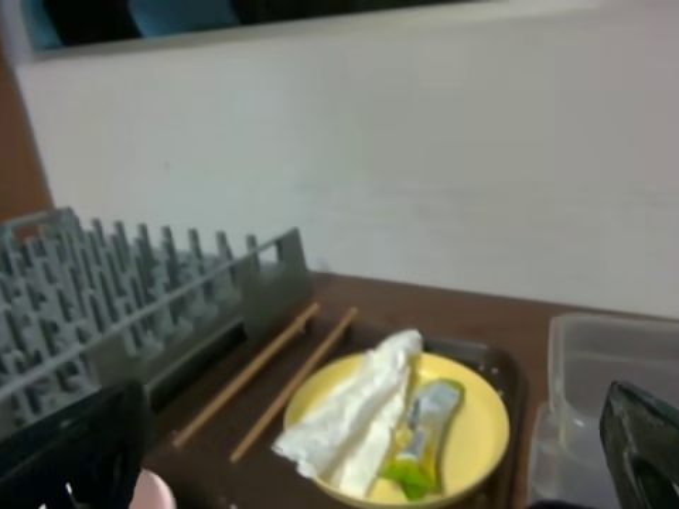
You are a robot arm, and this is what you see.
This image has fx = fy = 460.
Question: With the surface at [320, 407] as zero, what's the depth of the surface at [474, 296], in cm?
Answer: ~23.4 centimetres

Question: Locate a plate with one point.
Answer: [471, 403]

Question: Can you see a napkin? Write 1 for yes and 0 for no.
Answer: 1

